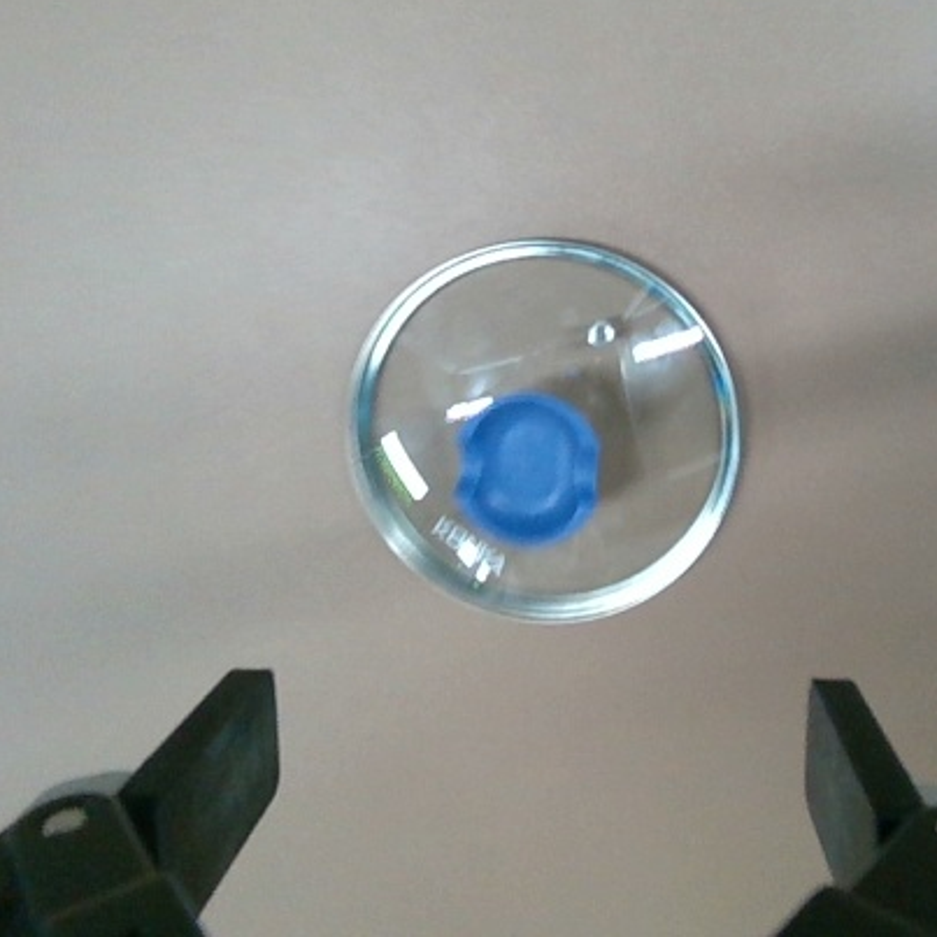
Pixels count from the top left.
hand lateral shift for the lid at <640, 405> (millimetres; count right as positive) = 28
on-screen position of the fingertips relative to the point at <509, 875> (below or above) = above
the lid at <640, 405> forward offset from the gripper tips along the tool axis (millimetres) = 238
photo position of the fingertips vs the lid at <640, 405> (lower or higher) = lower
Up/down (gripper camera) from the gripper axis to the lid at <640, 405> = up
